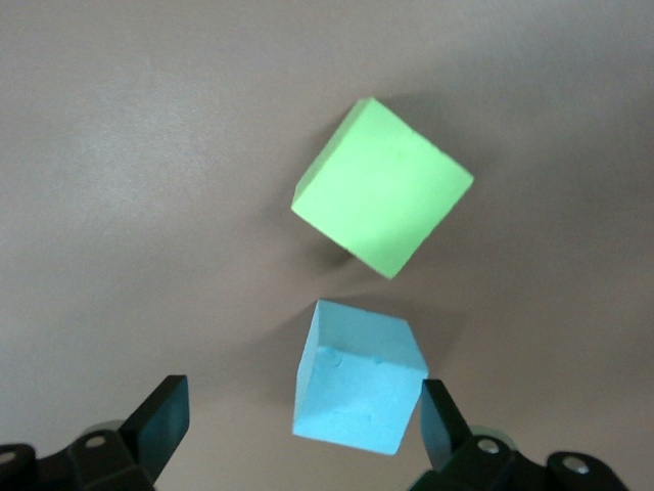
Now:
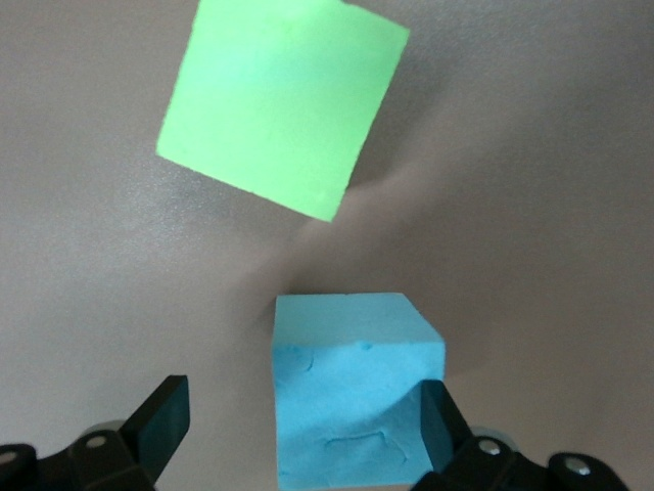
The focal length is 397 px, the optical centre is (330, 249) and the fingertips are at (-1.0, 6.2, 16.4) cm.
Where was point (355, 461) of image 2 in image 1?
[348, 429]
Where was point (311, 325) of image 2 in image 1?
[342, 333]
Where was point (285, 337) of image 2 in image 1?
[325, 338]
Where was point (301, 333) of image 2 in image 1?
[336, 338]
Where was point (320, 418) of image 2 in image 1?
[334, 397]
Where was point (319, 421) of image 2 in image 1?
[333, 398]
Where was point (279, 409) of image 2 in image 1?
[310, 384]
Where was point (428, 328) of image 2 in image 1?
[419, 357]
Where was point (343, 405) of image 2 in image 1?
[352, 393]
